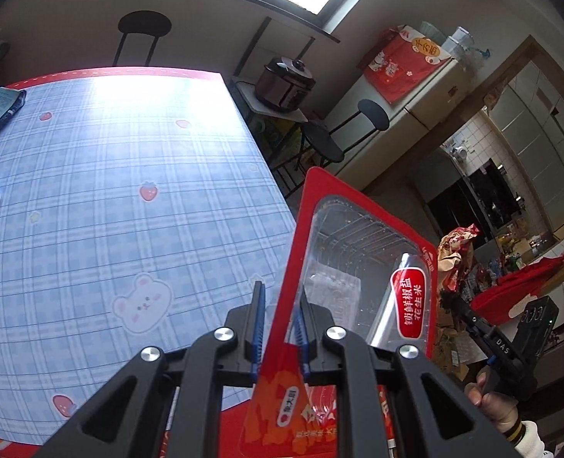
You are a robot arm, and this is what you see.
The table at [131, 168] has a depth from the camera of twenty-six centimetres.
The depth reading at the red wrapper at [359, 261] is fourteen centimetres.
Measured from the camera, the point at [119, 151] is twenty-six centimetres away.
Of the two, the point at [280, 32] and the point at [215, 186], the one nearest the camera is the point at [215, 186].
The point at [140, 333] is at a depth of eighteen centimetres.
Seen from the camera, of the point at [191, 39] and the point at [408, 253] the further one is the point at [191, 39].
